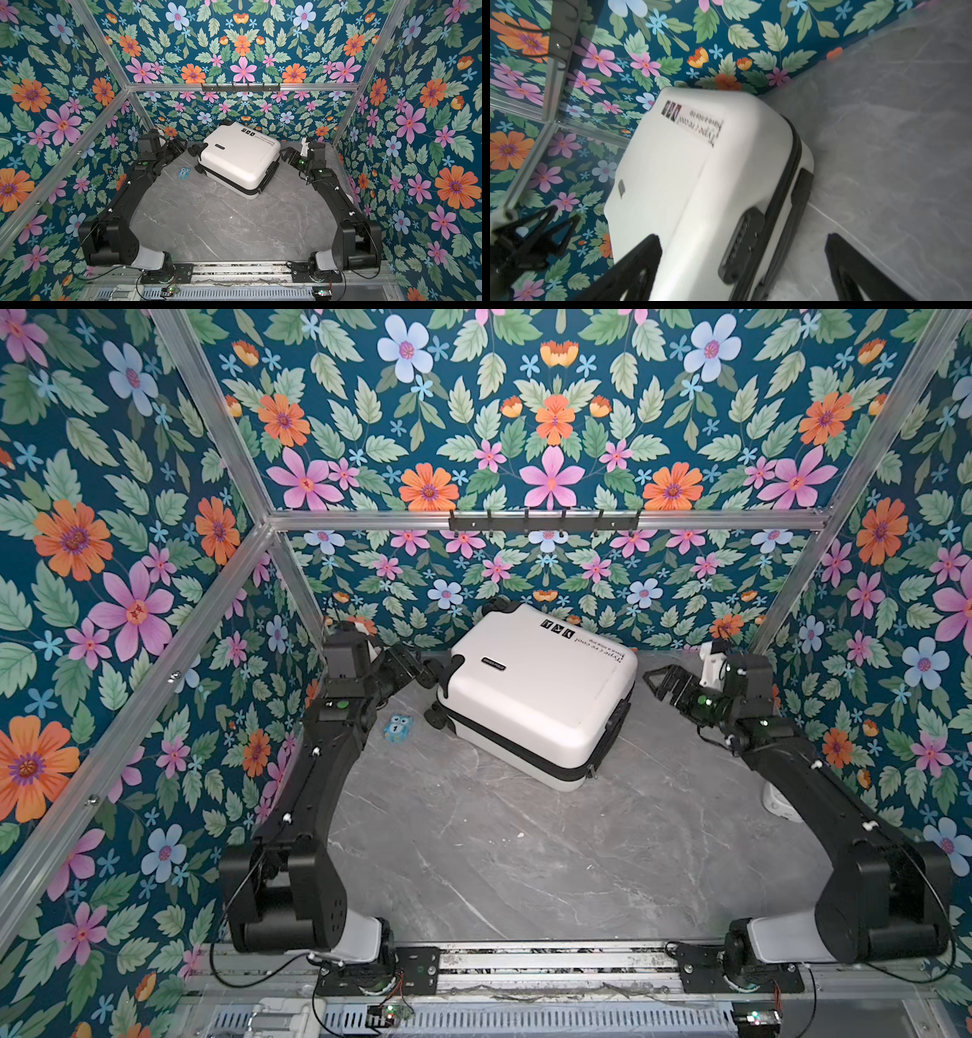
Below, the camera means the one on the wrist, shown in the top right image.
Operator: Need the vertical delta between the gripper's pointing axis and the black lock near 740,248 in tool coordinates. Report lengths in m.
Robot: 0.087 metres down
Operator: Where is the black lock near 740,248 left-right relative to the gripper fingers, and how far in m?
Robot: 0.001 metres to the right
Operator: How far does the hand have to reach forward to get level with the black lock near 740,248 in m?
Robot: Approx. 0.054 metres
